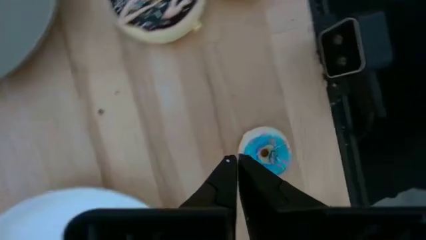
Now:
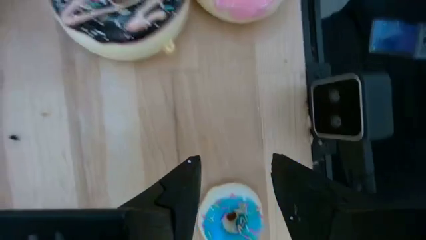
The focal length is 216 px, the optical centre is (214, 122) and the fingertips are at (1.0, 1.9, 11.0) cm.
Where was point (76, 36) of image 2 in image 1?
[128, 31]
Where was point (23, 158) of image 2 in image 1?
[109, 126]
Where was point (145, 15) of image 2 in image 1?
[176, 3]
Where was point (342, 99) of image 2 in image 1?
[344, 40]
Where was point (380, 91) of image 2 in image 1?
[375, 27]
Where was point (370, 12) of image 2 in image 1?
out of view
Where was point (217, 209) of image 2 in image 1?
[252, 145]
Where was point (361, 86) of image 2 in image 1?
[358, 25]
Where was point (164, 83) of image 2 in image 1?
[197, 55]
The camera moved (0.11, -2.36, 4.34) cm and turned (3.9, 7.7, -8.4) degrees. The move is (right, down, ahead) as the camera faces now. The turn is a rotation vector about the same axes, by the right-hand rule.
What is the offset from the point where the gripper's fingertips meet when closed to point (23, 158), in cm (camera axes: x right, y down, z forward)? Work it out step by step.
Same point in image 1: (109, 126)
Lens distortion: small
Without the rotation = (109, 126) rotated by (-3.9, -7.7, 8.4) degrees = (70, 123)
Shift in x = 70 − 23 = 47 px
Pixels from centre = 70 − 214 = -144 px
Depth = (focal length × move right − pixels from centre × move ahead) ÷ shift = (216 × 0.11 − (-144) × 4.34) ÷ 47 = (23.76 − (-624.96)) ÷ 47 = 648.72 ÷ 47 = 13.8 cm
Right of the camera ≈ -12.4 cm
Down from the camera ≈ 2.3 cm
Offset = (right, down, depth) − fingertips = (-12.4, 2.3, 13.8) − (1.0, 1.9, 11.0) = (-13.4, 0.4, 2.8) cm
Between the fingers? no
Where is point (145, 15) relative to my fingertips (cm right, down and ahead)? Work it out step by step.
Same point in image 1: (176, 3)
Lens distortion: small
Without the rotation = (176, 3) rotated by (-3.9, -7.7, 8.4) degrees = (164, 12)
Shift in x = 164 − 145 = 19 px
Pixels from centre = 164 − 214 = -50 px
Depth = (focal length × move right − pixels from centre × move ahead) ÷ shift = (216 × 0.11 − (-50) × 4.34) ÷ 19 = (23.76 − (-217)) ÷ 19 = 240.76 ÷ 19 = 12.7 cm
Right of the camera = (x − centre x) × depth ÷ focal length = (145 − 214) × 12.7 ÷ 216 = -4.1 cm
Down from the camera = (y − centre y) × depth ÷ focal length = (15 − 122) × 12.7 ÷ 216 = -6.3 cm
Offset = (right, down, depth) − fingertips = (-4.1, -6.3, 12.7) − (1.0, 1.9, 11.0) = (-5.1, -8.2, 1.7) cm
Between the fingers? no
